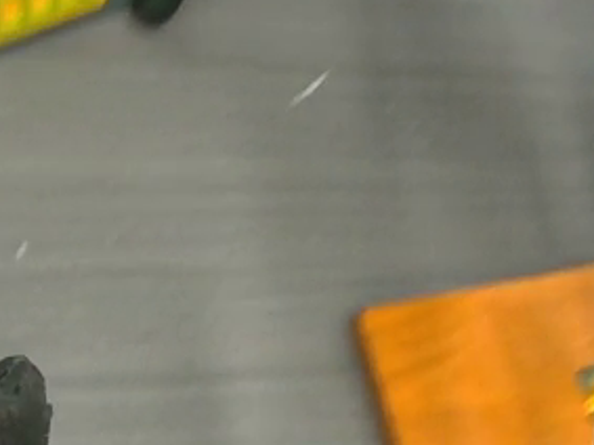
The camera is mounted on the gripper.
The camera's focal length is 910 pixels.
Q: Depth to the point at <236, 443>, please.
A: 0.372m
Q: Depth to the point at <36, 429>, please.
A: 0.146m
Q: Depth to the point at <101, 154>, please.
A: 0.414m
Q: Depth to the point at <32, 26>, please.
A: 0.418m
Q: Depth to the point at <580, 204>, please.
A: 0.463m
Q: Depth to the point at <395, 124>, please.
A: 0.458m
